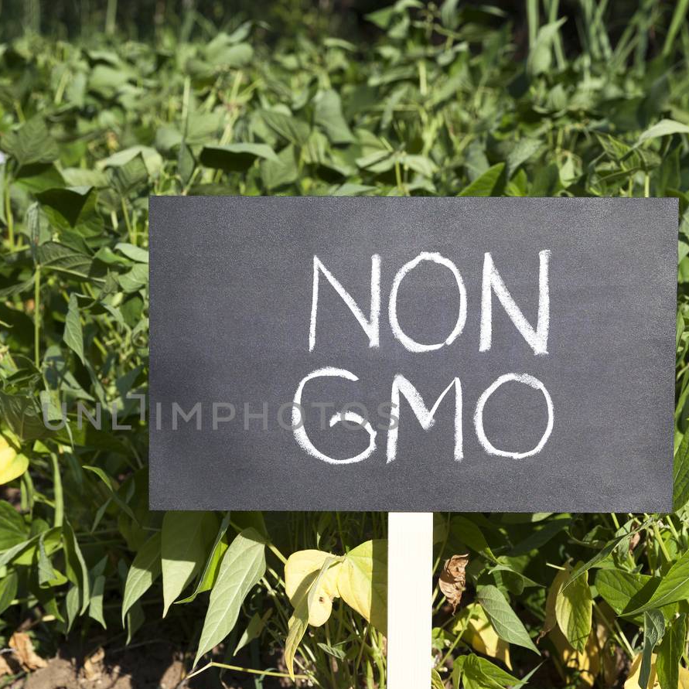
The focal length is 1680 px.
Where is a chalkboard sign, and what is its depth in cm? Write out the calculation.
Pixel: (413, 353)
Edge pixels: (153, 353), (673, 353)
Size in pixels = 673 - 153 = 520 px
True size ~ 44.1 cm
Distance from the camera = focal length * true size / size in pixels = 1680 * 44.1 / 520 = 142.5 cm
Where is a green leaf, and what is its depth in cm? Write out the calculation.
Pixel: (232, 589)
Edge pixels: (195, 666), (255, 531)
Size in pixels = sqrt((255 - 195)**2 + (666 - 531)**2) = 148 px
True size ~ 12.7 cm
Distance from the camera = focal length * true size / size in pixels = 1680 * 12.7 / 148 = 144.2 cm
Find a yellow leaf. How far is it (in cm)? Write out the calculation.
Pixel: (308, 595)
Edge pixels: (289, 674), (318, 550)
Size in pixels = sqrt((318 - 289)**2 + (674 - 550)**2) = 127 px
True size ~ 10.7 cm
Distance from the camera = focal length * true size / size in pixels = 1680 * 10.7 / 127 = 141.5 cm
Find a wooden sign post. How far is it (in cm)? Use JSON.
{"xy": [407, 667], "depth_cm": 139.5}
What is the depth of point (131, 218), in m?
1.795
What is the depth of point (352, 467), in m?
1.427
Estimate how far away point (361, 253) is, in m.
1.429
